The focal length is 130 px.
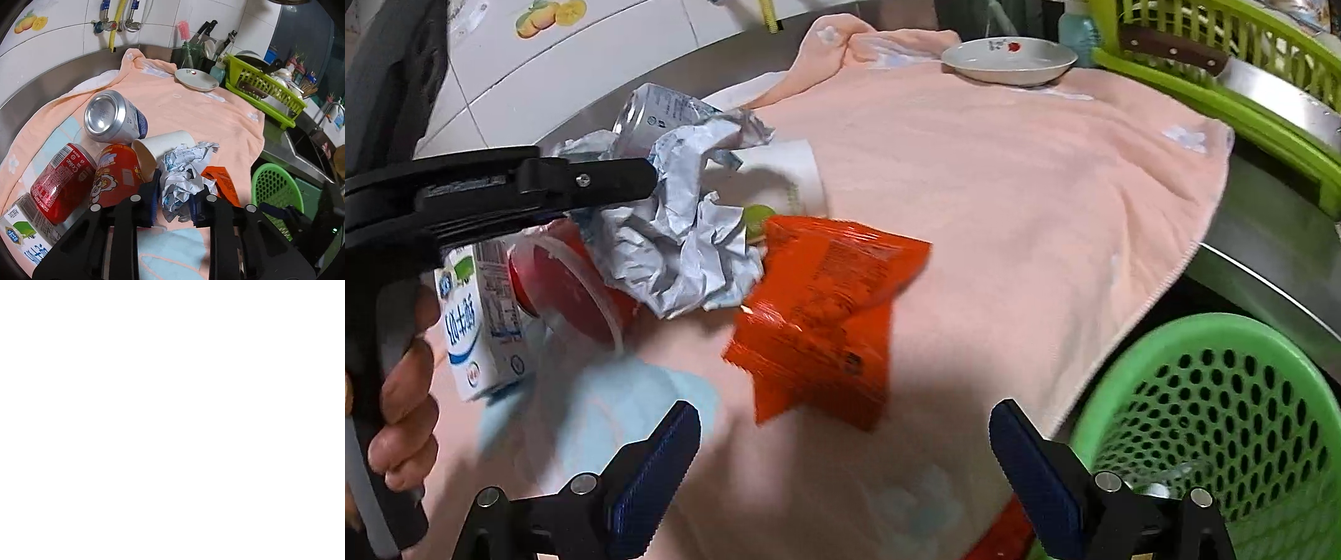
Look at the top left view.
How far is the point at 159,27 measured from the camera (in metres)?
0.433

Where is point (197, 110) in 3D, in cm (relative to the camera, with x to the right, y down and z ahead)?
(6.7, -8.1, 36.4)

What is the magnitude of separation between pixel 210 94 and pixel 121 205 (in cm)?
49.1

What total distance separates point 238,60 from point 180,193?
474 millimetres

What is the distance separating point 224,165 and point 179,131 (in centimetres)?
11.6

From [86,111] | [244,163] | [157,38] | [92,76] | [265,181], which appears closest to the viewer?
[86,111]

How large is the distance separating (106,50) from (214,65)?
1.523ft

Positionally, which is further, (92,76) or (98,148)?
(92,76)

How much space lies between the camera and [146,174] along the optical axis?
6.34 inches

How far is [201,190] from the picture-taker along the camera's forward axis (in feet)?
0.285

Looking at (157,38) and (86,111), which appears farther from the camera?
(157,38)

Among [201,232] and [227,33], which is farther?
[227,33]

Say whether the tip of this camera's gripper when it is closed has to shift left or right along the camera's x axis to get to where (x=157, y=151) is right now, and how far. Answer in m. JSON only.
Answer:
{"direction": "left", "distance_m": 0.020}

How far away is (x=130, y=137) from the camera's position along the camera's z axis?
164 millimetres

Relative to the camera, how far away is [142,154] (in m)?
0.166

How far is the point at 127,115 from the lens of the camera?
0.145m

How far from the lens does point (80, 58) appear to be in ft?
0.850

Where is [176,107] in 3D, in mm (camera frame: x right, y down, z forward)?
(9, -86, 353)

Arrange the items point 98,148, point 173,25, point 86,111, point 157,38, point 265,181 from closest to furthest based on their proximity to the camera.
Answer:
point 86,111 < point 98,148 < point 265,181 < point 173,25 < point 157,38

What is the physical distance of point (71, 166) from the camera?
12.0cm

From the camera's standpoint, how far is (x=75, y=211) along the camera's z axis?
13.1 centimetres

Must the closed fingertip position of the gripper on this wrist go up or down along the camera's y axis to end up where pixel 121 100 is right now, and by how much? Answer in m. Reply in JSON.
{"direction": "up", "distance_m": 0.079}

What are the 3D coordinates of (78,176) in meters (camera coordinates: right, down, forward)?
(-0.114, 0.044, 0.124)

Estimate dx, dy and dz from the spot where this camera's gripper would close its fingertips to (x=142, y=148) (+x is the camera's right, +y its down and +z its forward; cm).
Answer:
(-3.9, -2.3, 3.4)

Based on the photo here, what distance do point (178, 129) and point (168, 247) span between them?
0.229 m

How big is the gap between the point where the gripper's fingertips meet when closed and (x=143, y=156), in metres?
0.053

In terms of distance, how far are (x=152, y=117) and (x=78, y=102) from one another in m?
0.205
